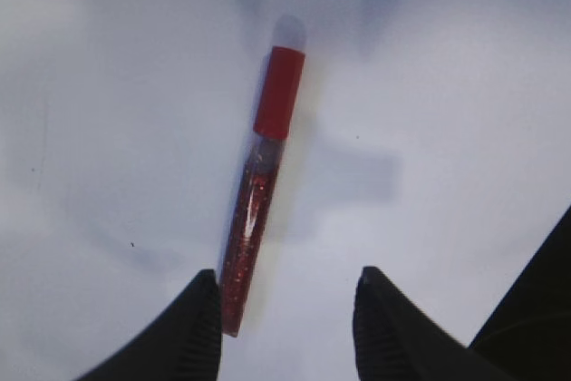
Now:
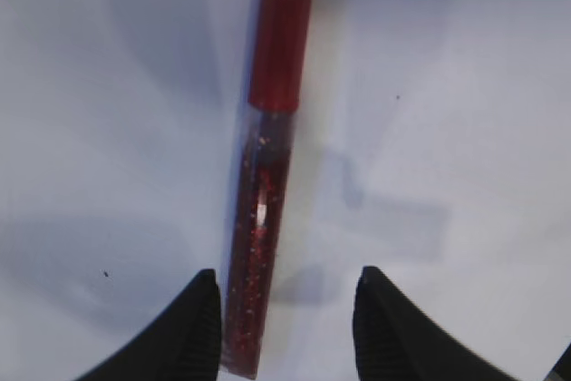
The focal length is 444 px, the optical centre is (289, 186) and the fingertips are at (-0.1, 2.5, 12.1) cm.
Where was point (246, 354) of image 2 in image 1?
[232, 315]
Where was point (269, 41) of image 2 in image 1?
[271, 88]
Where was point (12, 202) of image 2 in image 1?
[61, 173]
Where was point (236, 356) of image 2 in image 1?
[224, 315]
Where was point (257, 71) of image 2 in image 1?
[261, 108]
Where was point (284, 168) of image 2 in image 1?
[273, 177]
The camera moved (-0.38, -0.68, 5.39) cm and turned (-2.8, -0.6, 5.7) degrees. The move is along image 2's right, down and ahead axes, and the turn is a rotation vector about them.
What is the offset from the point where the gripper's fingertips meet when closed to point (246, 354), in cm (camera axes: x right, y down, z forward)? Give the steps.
Match in image 1: (232, 315)
Lens distortion: small
Corrected for the turn = (232, 315) rotated by (2.8, 0.6, -5.7) degrees = (249, 296)
Disparity in y = 296 - 354 = -58 px
Pixels from centre = 296 - 186 = 110 px
Depth = (focal length * move down - pixels from centre * move ahead) / disparity = (444 * (-0.68) - 110 * 5.39) / (-58) = (-301.92 - 592.9) / (-58) = -894.82 / (-58) = 15.4 cm
Right of the camera = (x - centre x) * depth / focal length = (246 - 289) * 15.4 / 444 = -1.5 cm
Down from the camera = (y - centre y) * depth / focal length = (354 - 186) * 15.4 / 444 = 5.8 cm
Offset = (right, down, depth) - fingertips = (-1.5, 5.8, 15.4) - (-0.1, 2.5, 12.1) = (-1.4, 3.3, 3.3) cm
Between the fingers? no
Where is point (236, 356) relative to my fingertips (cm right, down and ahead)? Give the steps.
Match in image 1: (224, 315)
Lens distortion: small
Corrected for the turn = (224, 315) rotated by (2.8, 0.6, -5.7) degrees = (241, 297)
Disparity in y = 297 - 356 = -59 px
Pixels from centre = 297 - 186 = 111 px
Depth = (focal length * move down - pixels from centre * move ahead) / disparity = (444 * (-0.68) - 111 * 5.39) / (-59) = (-301.92 - 598.29) / (-59) = -900.21 / (-59) = 15.3 cm
Right of the camera = (x - centre x) * depth / focal length = (236 - 289) * 15.3 / 444 = -1.8 cm
Down from the camera = (y - centre y) * depth / focal length = (356 - 186) * 15.3 / 444 = 5.9 cm
Offset = (right, down, depth) - fingertips = (-1.8, 5.9, 15.3) - (-0.1, 2.5, 12.1) = (-1.7, 3.4, 3.2) cm
Between the fingers? no
